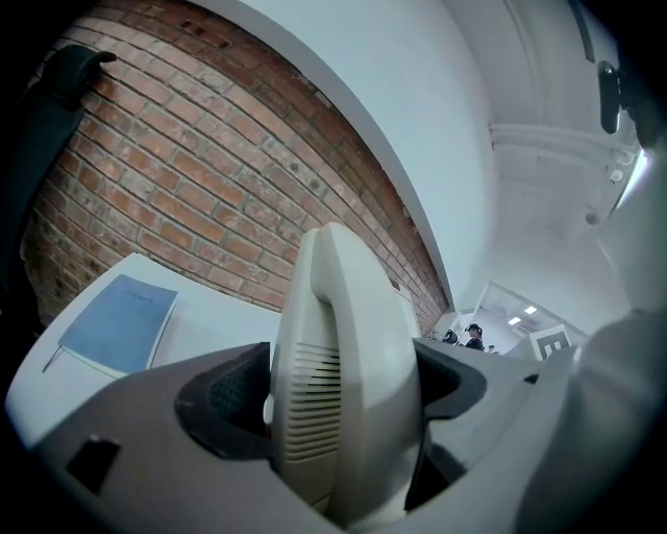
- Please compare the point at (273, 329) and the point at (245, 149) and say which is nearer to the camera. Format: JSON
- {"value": "point at (245, 149)"}
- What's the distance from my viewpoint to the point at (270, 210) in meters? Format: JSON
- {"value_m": 0.446}
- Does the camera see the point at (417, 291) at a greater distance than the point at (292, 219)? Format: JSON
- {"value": true}
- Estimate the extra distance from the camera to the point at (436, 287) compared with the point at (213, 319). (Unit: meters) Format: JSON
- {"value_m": 1.073}
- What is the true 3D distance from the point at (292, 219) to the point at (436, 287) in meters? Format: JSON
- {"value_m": 1.537}
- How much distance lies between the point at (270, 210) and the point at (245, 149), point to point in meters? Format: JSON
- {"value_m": 0.190}
